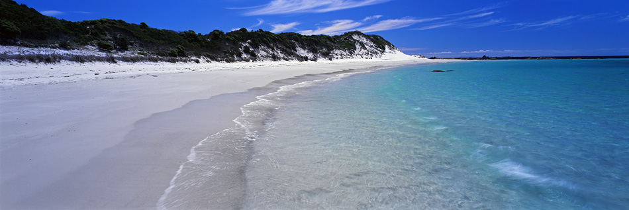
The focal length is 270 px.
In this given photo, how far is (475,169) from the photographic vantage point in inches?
136

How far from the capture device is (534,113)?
687 centimetres

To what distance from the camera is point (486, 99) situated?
9.34 meters

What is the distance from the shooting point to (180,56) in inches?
1034

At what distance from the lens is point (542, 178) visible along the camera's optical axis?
3268 mm

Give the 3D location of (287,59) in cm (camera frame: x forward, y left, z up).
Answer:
(4138, 429, 702)

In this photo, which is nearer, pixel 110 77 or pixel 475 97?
pixel 475 97

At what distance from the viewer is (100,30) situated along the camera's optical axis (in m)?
25.5

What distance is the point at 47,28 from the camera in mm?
21172

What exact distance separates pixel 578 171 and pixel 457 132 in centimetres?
184

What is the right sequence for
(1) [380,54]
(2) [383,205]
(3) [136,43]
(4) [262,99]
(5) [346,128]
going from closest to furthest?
(2) [383,205] < (5) [346,128] < (4) [262,99] < (3) [136,43] < (1) [380,54]

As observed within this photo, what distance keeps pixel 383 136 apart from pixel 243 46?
3569 cm

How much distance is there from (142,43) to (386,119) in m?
28.7

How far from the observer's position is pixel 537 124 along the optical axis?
5676 mm

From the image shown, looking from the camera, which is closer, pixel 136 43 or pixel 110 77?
pixel 110 77

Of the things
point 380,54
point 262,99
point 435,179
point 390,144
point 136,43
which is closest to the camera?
point 435,179

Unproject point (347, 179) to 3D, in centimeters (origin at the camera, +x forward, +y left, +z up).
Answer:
(307, -39, -87)

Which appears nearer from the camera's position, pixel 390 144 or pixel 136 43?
pixel 390 144

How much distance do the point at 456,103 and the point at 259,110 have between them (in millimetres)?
6060

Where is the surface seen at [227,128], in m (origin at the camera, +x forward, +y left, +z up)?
(4.90, 1.61, -0.44)

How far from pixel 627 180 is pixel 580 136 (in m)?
2.07

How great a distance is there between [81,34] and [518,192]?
102 ft

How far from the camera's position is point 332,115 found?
20.5ft
